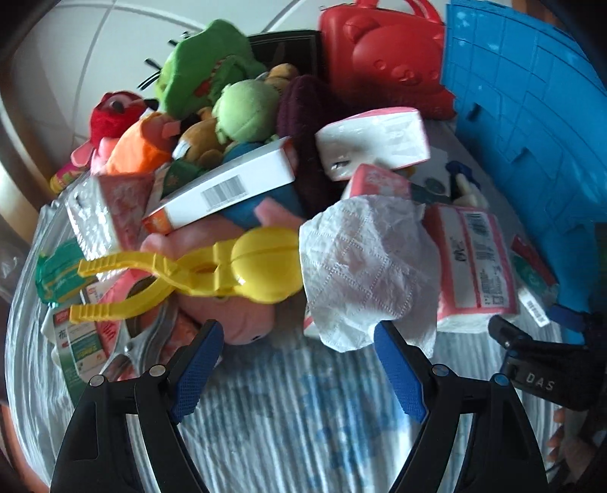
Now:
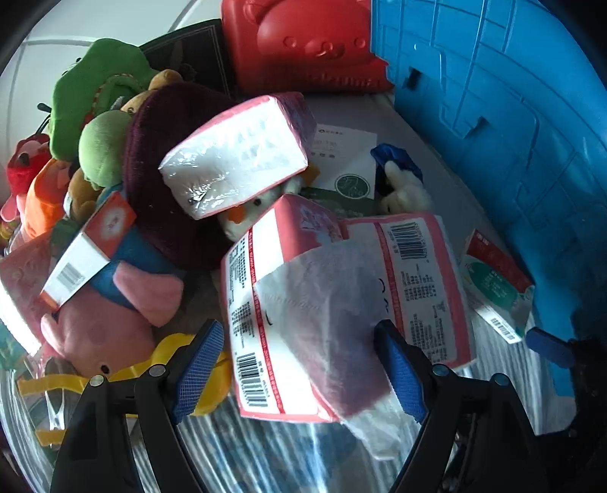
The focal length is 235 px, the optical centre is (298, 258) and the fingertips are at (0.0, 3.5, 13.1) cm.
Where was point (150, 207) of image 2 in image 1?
[308, 161]
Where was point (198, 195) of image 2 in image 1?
[343, 161]
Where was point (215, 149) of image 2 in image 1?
[369, 132]
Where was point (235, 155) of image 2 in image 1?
[382, 140]
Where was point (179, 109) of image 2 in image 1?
[317, 97]
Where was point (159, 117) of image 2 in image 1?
[309, 97]
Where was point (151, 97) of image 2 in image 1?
[299, 81]
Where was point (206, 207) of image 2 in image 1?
[348, 172]
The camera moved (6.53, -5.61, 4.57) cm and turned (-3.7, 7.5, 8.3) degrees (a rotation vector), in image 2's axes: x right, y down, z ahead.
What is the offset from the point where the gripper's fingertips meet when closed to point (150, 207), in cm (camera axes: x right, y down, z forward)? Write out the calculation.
In image 1: (308, 161)
Lens distortion: too large to triangulate
Depth by eye ≈ 12.6 cm
Right of the camera ≈ -9.5 cm
Down from the camera ≈ -3.3 cm
Offset = (right, down, depth) - fingertips = (-9.5, -3.3, 12.6) - (0.0, 3.5, 13.1) = (-9.5, -6.8, -0.5) cm
Between the fingers? no
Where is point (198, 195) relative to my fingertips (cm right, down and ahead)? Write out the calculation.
In image 1: (343, 161)
Lens distortion: too large to triangulate
Depth by eye ≈ 13.2 cm
Right of the camera ≈ -6.2 cm
Down from the camera ≈ -3.9 cm
Offset = (right, down, depth) - fingertips = (-6.2, -3.9, 13.2) - (0.0, 3.5, 13.1) = (-6.2, -7.4, 0.1) cm
Between the fingers? no
